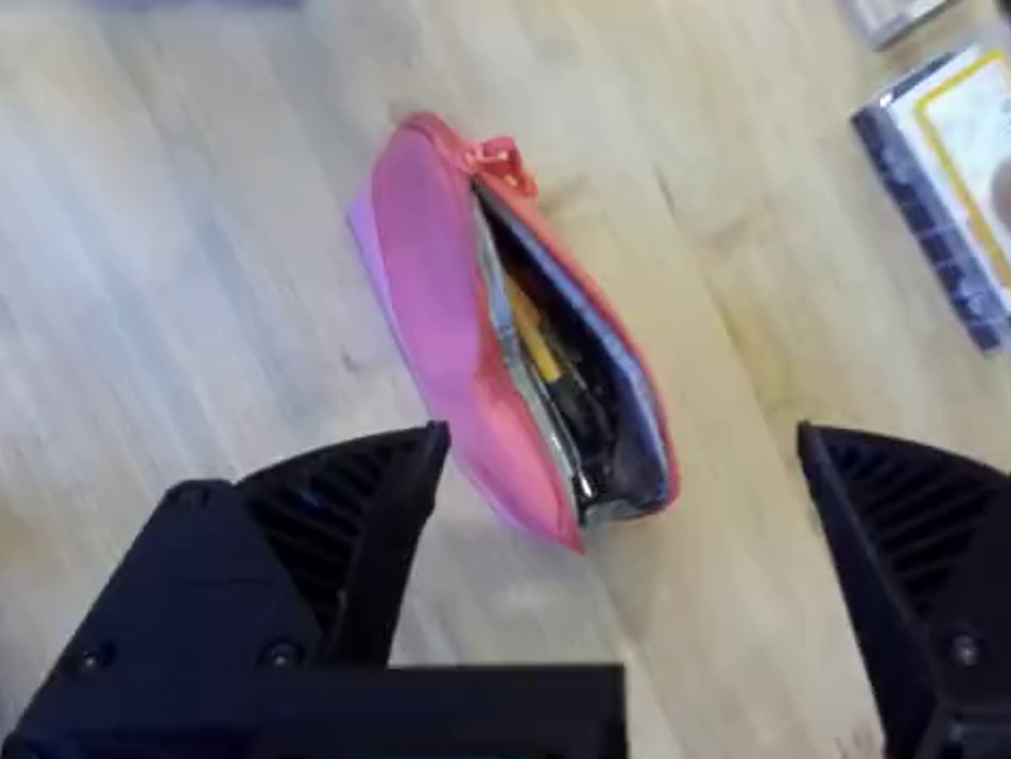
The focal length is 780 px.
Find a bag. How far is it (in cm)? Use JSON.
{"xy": [512, 341], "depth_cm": 35.0}
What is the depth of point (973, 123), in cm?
51.7
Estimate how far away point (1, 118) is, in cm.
37.0
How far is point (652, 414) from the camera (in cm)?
36.9
